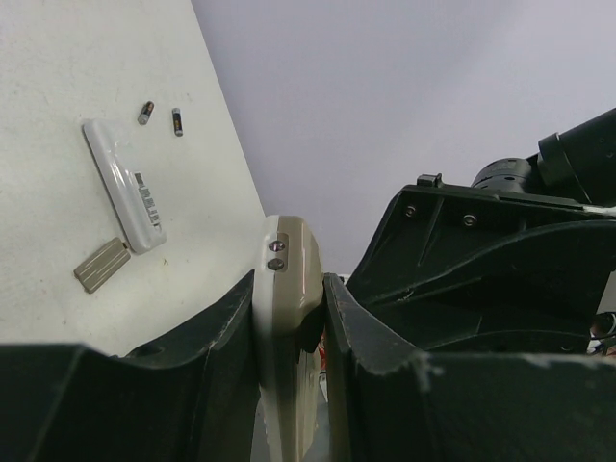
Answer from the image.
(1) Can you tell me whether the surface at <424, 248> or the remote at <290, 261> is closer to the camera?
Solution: the remote at <290, 261>
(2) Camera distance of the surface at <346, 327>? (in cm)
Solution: 8.9 centimeters
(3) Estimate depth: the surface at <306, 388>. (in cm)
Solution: 13.6 centimeters
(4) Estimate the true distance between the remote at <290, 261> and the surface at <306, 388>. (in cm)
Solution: 5.2 centimeters
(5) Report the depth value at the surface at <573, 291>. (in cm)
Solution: 17.3 centimeters
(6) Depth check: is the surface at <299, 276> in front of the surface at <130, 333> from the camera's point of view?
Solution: yes
